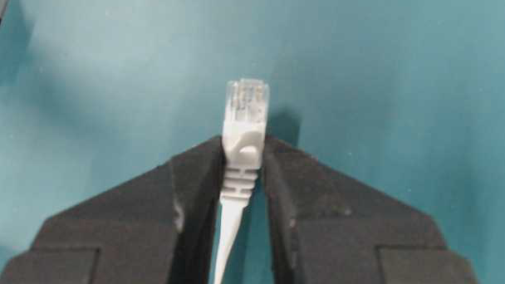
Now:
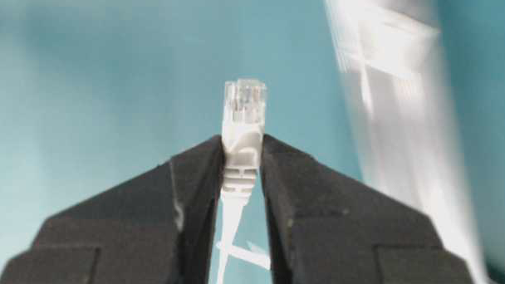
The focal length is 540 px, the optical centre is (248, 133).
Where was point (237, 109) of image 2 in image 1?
moved
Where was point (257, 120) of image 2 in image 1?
moved
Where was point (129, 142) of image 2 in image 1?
out of view
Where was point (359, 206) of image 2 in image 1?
on the gripper
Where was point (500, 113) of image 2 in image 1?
out of view
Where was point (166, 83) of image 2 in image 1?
out of view
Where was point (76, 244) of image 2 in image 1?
on the gripper
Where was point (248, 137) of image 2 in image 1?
moved
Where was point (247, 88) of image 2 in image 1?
moved
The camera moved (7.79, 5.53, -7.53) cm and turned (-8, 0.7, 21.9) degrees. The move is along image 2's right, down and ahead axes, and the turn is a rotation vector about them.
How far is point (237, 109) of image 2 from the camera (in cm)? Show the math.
Same point in image 1: it moved, so can't triangulate
Depth by eye ~ 14.5 cm
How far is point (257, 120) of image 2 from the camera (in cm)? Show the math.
Same point in image 1: it moved, so can't triangulate
Depth by eye ~ 14.5 cm
